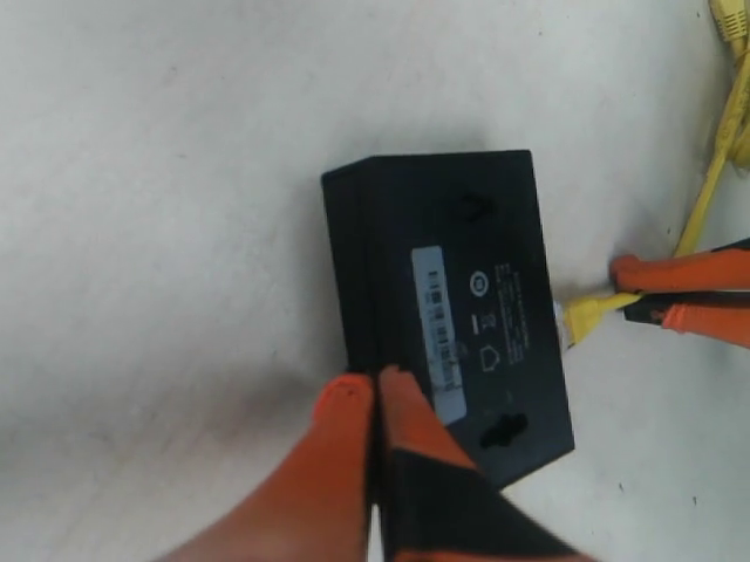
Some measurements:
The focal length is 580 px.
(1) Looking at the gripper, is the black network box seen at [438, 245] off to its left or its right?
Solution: Right
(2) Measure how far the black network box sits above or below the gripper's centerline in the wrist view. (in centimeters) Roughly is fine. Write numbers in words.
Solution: Three centimetres up
